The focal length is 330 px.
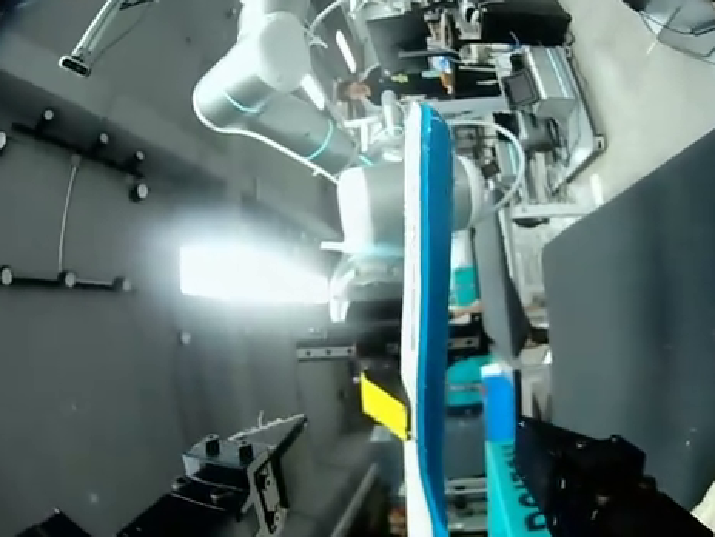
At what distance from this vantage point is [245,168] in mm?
3254

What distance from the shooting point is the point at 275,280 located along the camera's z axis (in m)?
2.68

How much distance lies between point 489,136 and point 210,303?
3262mm

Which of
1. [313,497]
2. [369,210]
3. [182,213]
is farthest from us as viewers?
[313,497]

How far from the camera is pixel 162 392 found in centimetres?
210.5

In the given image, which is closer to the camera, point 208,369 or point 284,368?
point 208,369

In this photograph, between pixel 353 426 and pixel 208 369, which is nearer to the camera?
pixel 208 369

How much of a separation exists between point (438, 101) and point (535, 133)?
0.69 metres

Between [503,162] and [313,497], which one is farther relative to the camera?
[313,497]

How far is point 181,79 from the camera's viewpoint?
2246 millimetres

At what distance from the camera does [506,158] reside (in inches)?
109.24

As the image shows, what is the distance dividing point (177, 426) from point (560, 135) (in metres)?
3.53

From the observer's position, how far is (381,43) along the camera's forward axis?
1730 millimetres

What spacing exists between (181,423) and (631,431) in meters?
2.86

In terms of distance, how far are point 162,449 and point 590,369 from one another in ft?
9.04

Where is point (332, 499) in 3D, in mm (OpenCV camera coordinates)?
(-482, 3138, 3694)

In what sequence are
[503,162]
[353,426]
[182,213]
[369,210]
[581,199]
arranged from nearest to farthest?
1. [369,210]
2. [581,199]
3. [182,213]
4. [503,162]
5. [353,426]

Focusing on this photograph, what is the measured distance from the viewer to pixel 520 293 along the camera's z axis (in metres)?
1.16

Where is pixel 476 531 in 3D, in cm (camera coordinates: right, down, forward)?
(150.4, 358.9, 316.3)

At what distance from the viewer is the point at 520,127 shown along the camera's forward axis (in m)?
1.92

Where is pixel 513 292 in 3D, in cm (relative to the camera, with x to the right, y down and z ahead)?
(60.1, 8.4, 115.4)

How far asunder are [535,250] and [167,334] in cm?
257.8

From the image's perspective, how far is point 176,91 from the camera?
222.0 cm
